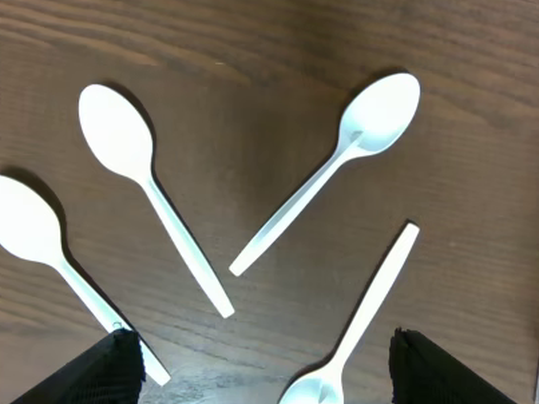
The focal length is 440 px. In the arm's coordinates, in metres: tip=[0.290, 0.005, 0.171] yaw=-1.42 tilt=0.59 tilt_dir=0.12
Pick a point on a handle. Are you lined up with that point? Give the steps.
Handle: at (185, 244)
Spot straight below the gripper: (253, 291)
Error right in the image: about -0.044 m
Error up in the image: about 0.030 m
Image right, in the arm's axes = (cos(yaw), sin(yaw)) = (cos(-1.42), sin(-1.42)) = (0.150, -0.989)
Image up, in the arm's axes = (-sin(yaw), cos(yaw)) = (0.989, 0.150)
Move = error right * image right + error up * image up = -0.044 * (0.150, -0.989) + 0.030 * (0.989, 0.150) = (0.023, 0.048) m
Goal = tip + move = (0.290, 0.005) + (0.023, 0.048) = (0.313, 0.053) m
Length of the move = sqrt(0.023^2 + 0.048^2) = 0.053 m
Lined up (within 0.02 m)? 0.053 >= 0.02, so no
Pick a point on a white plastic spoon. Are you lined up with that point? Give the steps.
White plastic spoon: at (117, 133)
Spot straight below the gripper: (253, 291)
Error right in the image: about -0.088 m
Error up in the image: about 0.099 m
Image right, in the arm's axes = (cos(yaw), sin(yaw)) = (cos(-1.42), sin(-1.42)) = (0.150, -0.989)
Image up, in the arm's axes = (-sin(yaw), cos(yaw)) = (0.989, 0.150)
Move = error right * image right + error up * image up = -0.088 * (0.150, -0.989) + 0.099 * (0.989, 0.150) = (0.085, 0.102) m
Goal = tip + move = (0.290, 0.005) + (0.085, 0.102) = (0.375, 0.107) m
Length of the move = sqrt(0.085^2 + 0.102^2) = 0.133 m
Lined up (within 0.02 m)? 0.133 >= 0.02, so no
